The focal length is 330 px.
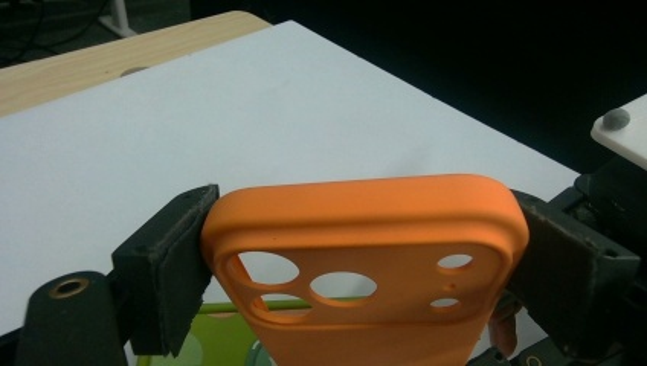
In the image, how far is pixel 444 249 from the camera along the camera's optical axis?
0.228ft

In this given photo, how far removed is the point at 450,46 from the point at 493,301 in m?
0.92

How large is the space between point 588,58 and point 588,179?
697 millimetres

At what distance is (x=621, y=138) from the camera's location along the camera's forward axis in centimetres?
11.0

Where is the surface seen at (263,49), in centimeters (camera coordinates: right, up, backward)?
(-7.8, 17.2, -42.6)

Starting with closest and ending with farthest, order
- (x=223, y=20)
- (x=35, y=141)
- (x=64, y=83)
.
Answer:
(x=35, y=141)
(x=64, y=83)
(x=223, y=20)

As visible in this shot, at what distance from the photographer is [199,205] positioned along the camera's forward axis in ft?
0.27

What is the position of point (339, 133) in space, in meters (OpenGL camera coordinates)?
(0.017, 0.052, -0.350)

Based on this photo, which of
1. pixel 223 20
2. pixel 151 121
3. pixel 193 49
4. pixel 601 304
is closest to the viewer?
pixel 601 304

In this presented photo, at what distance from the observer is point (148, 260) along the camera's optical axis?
0.204 feet

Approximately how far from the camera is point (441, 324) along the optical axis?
92 mm

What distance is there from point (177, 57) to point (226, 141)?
185 millimetres

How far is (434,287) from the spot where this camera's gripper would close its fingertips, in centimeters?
4.2

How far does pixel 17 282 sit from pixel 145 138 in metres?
0.14

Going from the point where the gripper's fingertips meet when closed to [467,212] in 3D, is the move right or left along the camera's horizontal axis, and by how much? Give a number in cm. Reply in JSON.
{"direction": "right", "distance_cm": 2.0}

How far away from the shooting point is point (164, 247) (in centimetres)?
6.6

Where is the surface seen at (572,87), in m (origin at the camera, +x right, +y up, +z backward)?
(0.528, 0.202, -0.695)

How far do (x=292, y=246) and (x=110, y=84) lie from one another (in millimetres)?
333

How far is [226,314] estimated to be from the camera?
194 millimetres

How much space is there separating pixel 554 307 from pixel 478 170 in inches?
12.67

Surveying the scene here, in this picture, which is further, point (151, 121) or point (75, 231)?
point (151, 121)

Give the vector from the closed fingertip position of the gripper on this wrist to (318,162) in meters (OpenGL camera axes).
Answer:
(-0.015, 0.027, -0.200)

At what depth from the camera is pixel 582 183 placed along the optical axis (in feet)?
0.50

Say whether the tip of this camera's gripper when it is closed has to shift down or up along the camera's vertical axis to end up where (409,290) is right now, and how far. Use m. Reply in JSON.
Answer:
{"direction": "down", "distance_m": 0.019}

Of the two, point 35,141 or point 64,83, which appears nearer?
point 35,141

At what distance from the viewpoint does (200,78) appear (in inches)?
14.00

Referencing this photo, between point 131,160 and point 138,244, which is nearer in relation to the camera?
point 138,244
